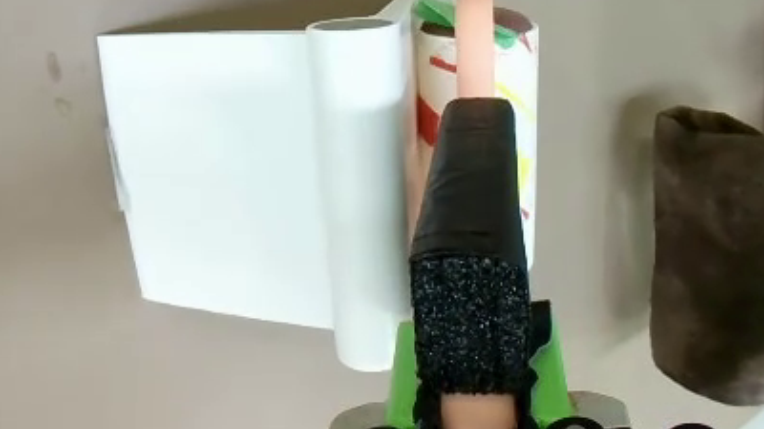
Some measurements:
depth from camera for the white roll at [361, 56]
around 0.180 m

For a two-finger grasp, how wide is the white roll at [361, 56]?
around 0.024 m

